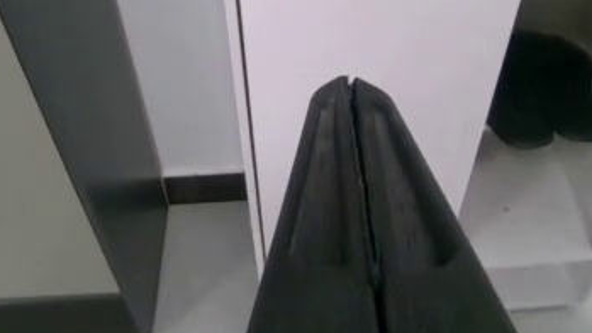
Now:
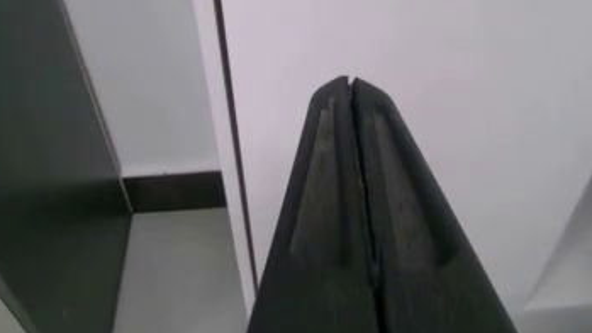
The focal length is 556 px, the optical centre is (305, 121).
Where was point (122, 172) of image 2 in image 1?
[163, 173]
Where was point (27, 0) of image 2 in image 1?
[113, 61]
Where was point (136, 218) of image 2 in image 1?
[172, 208]
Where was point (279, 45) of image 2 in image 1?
[276, 107]
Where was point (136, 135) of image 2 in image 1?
[176, 142]
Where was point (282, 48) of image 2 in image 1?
[278, 109]
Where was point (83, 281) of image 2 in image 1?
[142, 250]
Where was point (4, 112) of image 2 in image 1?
[104, 136]
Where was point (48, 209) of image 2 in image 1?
[124, 199]
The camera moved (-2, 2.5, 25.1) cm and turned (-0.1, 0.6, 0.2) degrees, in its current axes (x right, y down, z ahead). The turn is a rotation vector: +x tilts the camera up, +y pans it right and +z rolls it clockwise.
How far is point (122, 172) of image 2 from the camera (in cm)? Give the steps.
In image 1: (163, 173)
Lens distortion: small
Without the rotation = (163, 173) rotated by (0.1, -0.6, -0.2) degrees = (157, 173)
Shift in x = 157 − 122 = 35 px
Pixels from centre = 157 − 305 = -148 px
Depth = (focal length × move right − pixels from centre × move ahead) ÷ shift = (556 × (-2) − (-148) × 25.1) ÷ 35 = (-1112 − (-3714.8)) ÷ 35 = 2602.8 ÷ 35 = 74.4 cm
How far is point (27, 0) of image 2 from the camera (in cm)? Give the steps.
In image 1: (113, 61)
Lens distortion: small
Without the rotation = (113, 61) rotated by (0.1, -0.6, -0.2) degrees = (106, 60)
Shift in x = 106 − 27 = 79 px
Pixels from centre = 106 − 305 = -199 px
Depth = (focal length × move right − pixels from centre × move ahead) ÷ shift = (556 × (-2) − (-199) × 25.1) ÷ 79 = (-1112 − (-4994.9)) ÷ 79 = 3882.9 ÷ 79 = 49.2 cm
